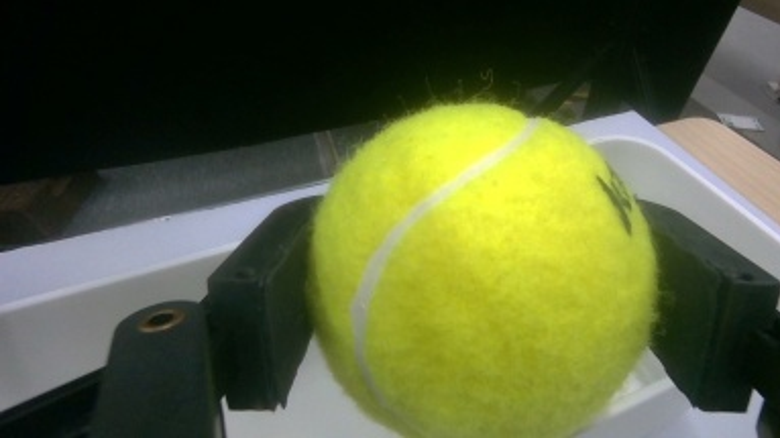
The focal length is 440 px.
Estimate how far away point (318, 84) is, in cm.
112.8
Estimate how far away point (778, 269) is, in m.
0.152
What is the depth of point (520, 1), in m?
1.078
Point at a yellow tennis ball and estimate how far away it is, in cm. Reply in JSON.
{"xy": [485, 271], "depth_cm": 6.6}
